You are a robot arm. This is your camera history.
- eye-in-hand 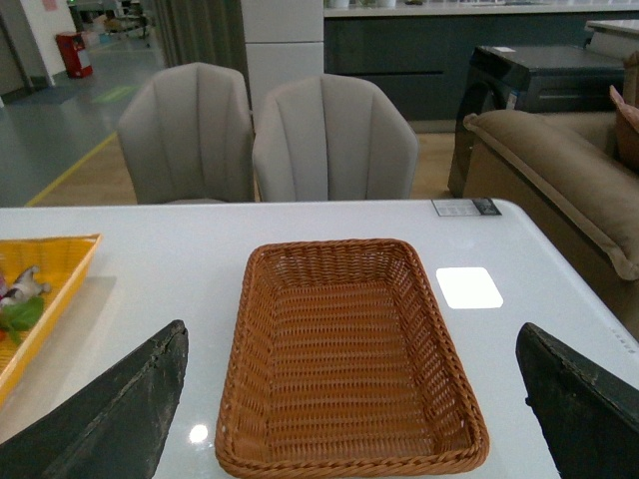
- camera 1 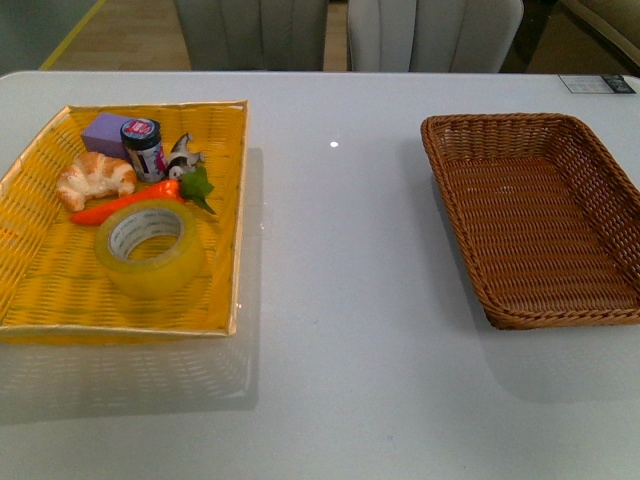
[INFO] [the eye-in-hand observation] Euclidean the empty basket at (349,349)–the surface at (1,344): 18.3 in
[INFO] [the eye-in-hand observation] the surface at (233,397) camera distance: 15.2 in
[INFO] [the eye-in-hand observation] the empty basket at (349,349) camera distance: 20.1 in
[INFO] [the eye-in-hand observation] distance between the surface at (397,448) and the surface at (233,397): 6.9 in
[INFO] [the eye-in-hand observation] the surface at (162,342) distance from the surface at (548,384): 3.3 in
